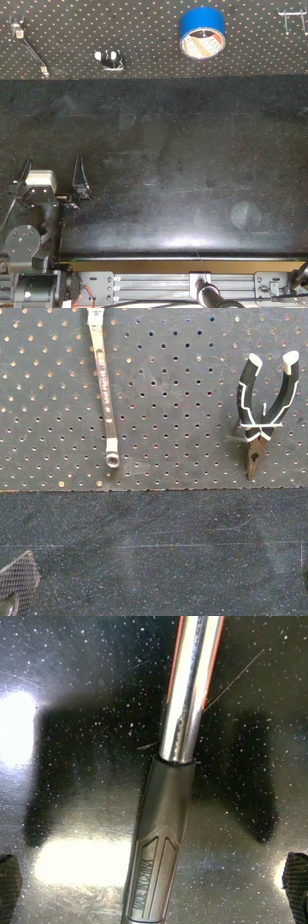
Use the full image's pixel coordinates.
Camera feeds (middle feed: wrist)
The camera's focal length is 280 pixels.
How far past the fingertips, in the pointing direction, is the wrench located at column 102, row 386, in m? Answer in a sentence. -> In the gripper's forward direction, the gap from the tips to the wrench located at column 102, row 386 measures 0.232 m.
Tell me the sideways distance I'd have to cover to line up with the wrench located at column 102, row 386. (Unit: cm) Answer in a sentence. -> Taken left-right from the claw, the wrench located at column 102, row 386 is located 8.1 cm to the left.
